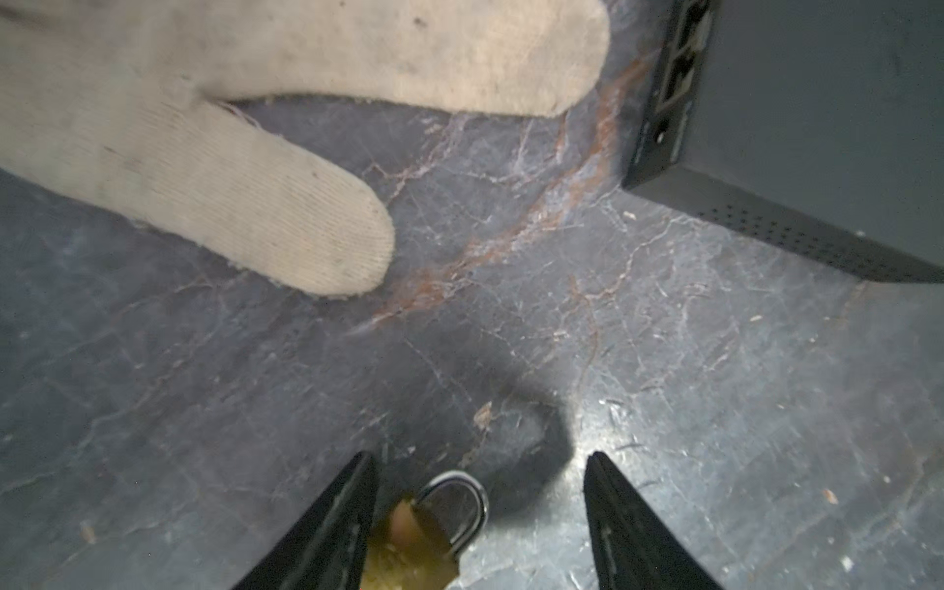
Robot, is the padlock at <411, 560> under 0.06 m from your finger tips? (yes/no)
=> yes
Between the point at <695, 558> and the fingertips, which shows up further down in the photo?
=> the point at <695, 558>
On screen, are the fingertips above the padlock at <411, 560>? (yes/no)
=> yes
